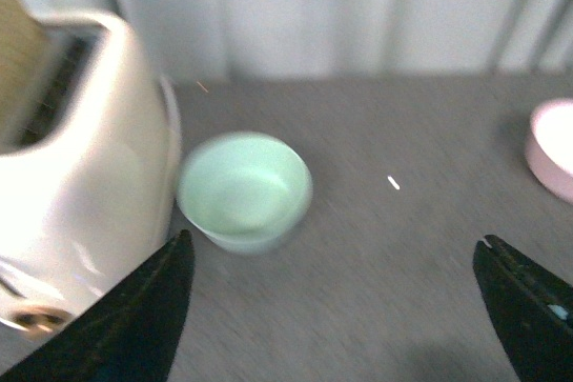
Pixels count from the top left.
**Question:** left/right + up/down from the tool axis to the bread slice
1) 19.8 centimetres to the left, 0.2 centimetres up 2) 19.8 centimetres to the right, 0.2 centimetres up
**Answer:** 1

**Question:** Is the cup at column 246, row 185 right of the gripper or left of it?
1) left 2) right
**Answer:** 1

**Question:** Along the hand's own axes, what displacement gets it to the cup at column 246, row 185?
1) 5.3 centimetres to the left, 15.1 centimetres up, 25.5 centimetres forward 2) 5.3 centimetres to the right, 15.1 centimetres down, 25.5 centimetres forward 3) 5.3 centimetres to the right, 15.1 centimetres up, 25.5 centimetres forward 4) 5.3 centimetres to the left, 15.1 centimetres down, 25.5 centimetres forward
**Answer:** 4

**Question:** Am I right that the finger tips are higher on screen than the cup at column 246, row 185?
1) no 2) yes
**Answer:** 1

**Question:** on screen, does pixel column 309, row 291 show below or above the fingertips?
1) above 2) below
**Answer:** 2

